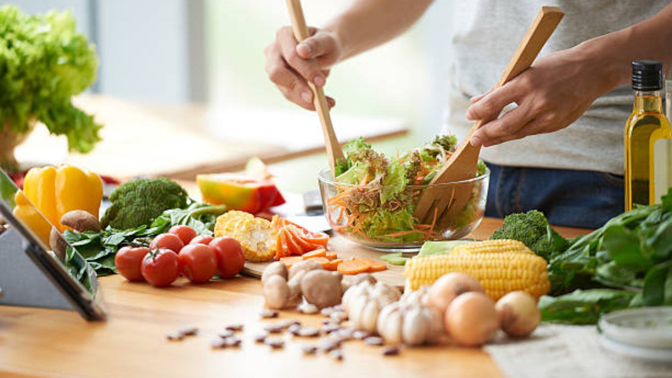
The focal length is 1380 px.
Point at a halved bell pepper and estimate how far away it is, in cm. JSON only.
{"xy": [239, 192], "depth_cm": 190.2}
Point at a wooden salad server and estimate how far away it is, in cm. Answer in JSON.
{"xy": [469, 153], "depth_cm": 167.4}
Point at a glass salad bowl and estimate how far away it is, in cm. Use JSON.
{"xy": [397, 213], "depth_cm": 166.5}
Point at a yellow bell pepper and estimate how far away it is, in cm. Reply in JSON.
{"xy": [63, 191], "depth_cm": 180.5}
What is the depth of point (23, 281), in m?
1.50
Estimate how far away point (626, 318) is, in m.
1.33
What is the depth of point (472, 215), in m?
1.72
